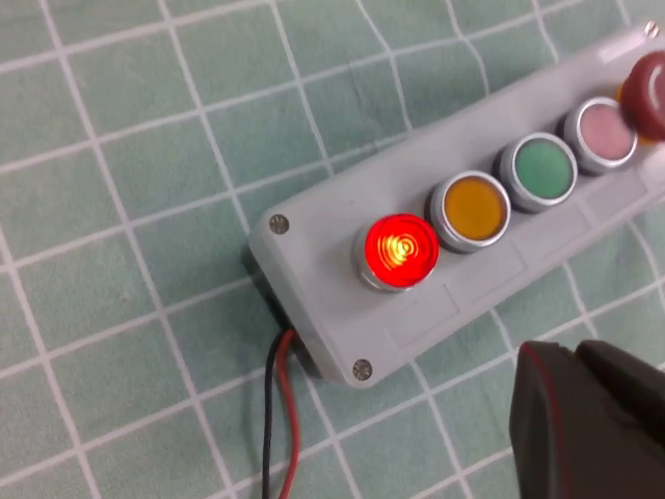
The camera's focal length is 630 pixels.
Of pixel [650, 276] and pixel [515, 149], pixel [650, 276] is lower.
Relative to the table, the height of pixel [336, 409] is 0.00 m.
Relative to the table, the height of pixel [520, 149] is 0.07 m.
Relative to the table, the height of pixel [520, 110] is 0.06 m.
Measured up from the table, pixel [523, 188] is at 0.07 m.
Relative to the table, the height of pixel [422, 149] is 0.06 m.
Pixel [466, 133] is 0.06 m above the table.
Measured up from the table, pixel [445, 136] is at 0.06 m.
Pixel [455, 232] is 0.08 m above the table.
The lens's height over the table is 0.27 m.
